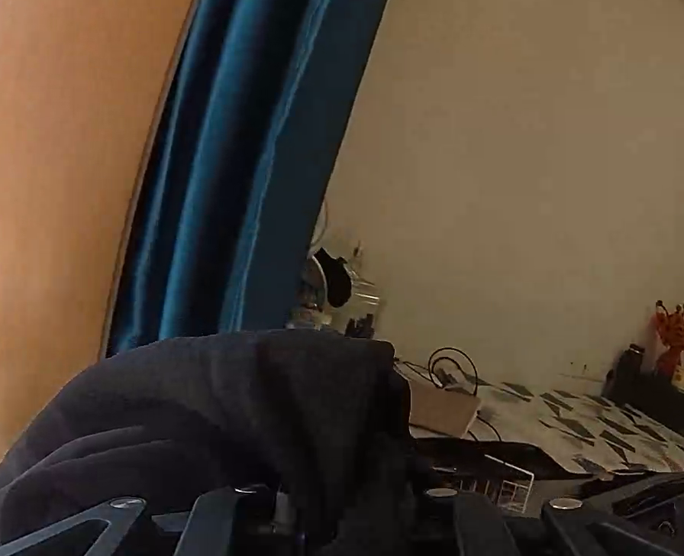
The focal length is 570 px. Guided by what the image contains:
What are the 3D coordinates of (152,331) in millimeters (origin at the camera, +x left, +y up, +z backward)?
(244, -65, -701)

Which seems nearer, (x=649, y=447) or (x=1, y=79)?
(x=1, y=79)

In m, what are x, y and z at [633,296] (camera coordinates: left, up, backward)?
(-1.129, -0.054, -1.998)

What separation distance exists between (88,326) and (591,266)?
1.673m

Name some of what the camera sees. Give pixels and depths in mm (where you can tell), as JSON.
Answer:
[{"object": "black garment", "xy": [223, 405]}, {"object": "patterned sheet", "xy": [597, 428]}, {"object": "orange curtain", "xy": [40, 168], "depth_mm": 621}, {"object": "blue curtain", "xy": [269, 92]}]

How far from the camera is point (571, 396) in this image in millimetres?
1975

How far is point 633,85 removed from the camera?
1.755 m

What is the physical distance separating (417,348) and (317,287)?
438 mm

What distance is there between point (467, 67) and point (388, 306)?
2.316 ft

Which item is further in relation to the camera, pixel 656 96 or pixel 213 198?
pixel 656 96

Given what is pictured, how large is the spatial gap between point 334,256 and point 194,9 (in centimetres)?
86.3

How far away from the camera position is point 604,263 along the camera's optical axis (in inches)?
73.92

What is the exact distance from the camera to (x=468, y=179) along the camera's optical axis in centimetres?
156.0

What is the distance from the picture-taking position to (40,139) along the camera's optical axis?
0.613 metres

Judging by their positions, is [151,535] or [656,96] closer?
[151,535]

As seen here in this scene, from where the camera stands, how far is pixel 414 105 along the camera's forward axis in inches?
56.90

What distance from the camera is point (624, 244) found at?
6.247ft

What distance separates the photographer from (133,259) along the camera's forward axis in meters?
0.704
